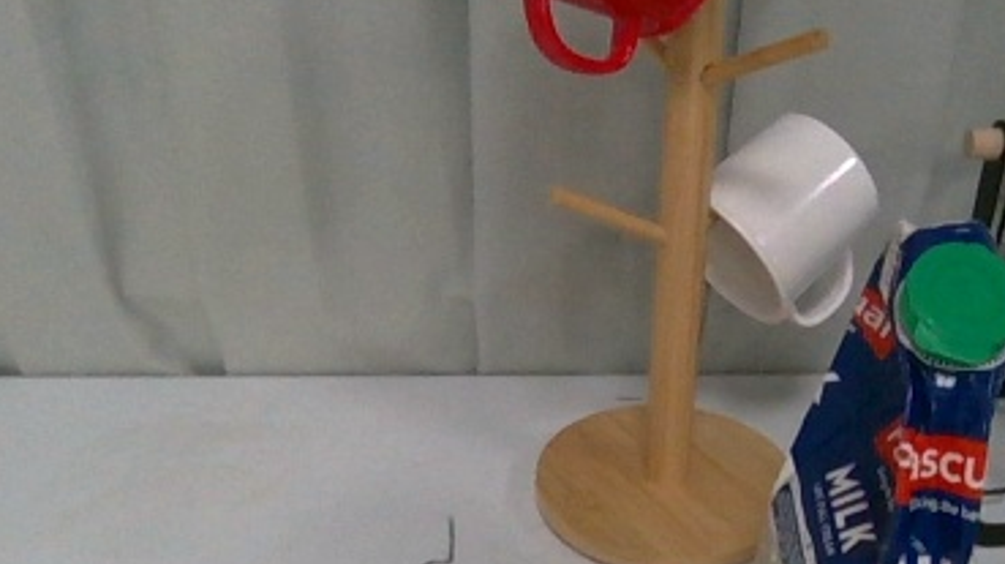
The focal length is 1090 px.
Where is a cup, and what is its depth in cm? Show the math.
Position in the image: (796, 194)
Edge pixels: (754, 318), (819, 122)
Size in the image = √((819 − 754)² + (318 − 122)²) = 206 px
Real size ≈ 9.1 cm
Distance from the camera = focal length × real size / size in the image = 1090 × 9.1 / 206 = 48.2 cm
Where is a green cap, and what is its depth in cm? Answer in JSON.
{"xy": [960, 311], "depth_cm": 26.9}
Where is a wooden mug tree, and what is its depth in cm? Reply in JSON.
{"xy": [655, 489], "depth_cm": 51.3}
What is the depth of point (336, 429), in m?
0.58
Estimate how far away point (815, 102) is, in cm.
50.7
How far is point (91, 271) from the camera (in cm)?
56.5
